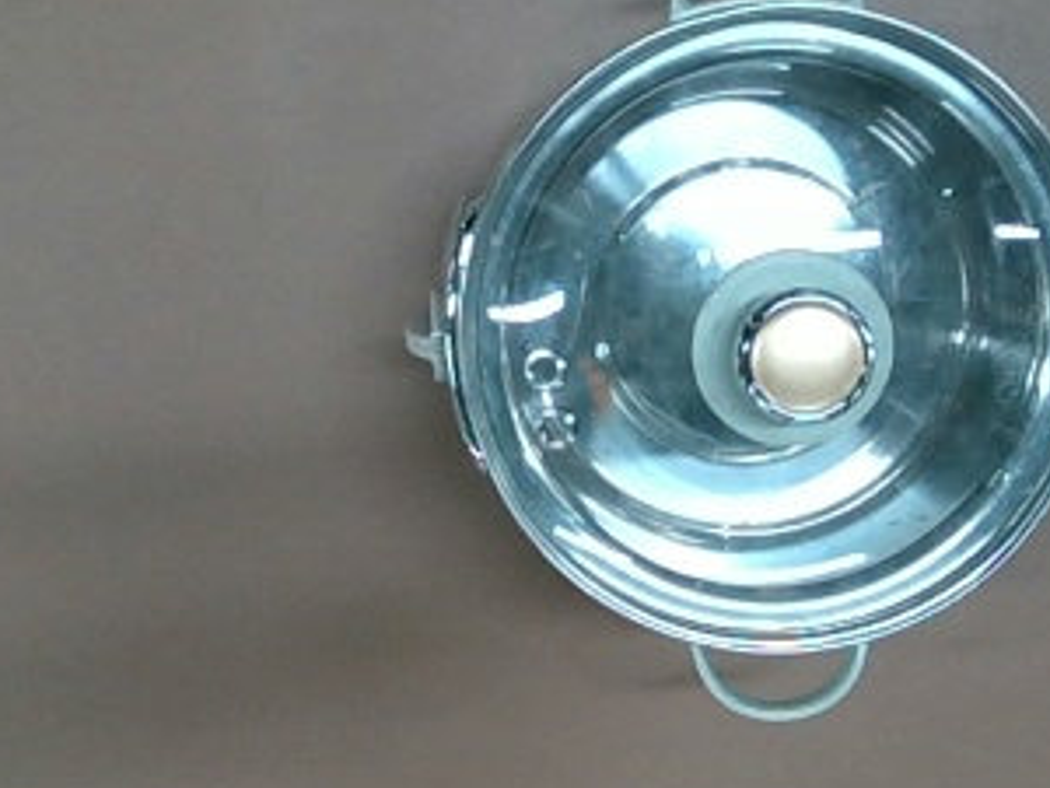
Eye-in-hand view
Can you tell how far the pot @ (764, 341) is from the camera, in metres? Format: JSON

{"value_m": 0.450}

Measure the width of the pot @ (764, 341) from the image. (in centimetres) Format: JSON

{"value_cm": 24.0}

